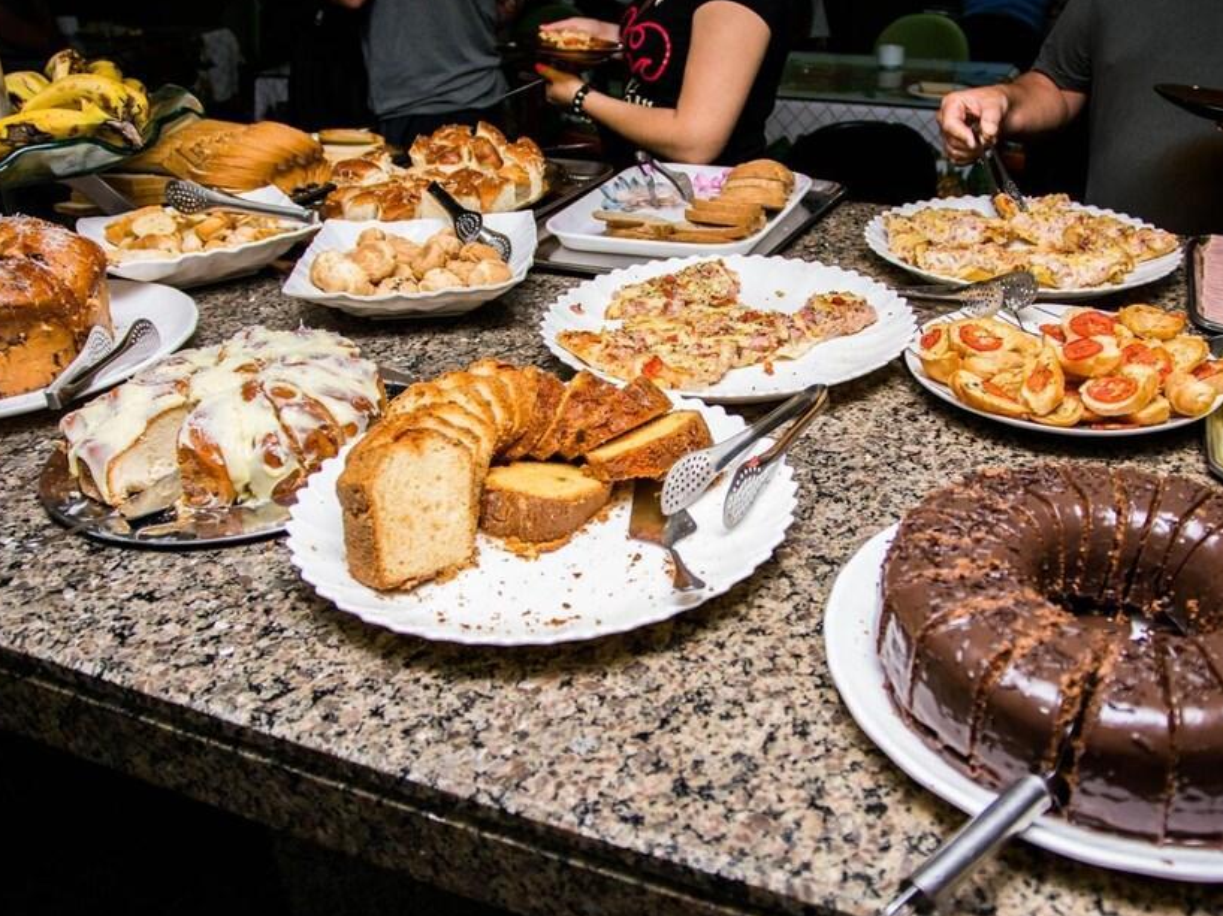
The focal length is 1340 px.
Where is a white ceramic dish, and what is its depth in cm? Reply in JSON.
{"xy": [550, 579], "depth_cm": 85.2}
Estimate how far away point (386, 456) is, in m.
0.831
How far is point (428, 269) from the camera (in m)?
1.251
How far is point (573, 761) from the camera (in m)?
0.740
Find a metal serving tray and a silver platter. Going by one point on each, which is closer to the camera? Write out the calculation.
Metal serving tray: pixel (618, 262), depth ~ 141.3 cm
Silver platter: pixel (159, 523), depth ~ 92.3 cm
Depths: 92.3 < 141.3
Closer: silver platter
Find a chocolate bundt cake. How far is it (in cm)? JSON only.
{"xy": [1148, 694], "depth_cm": 64.6}
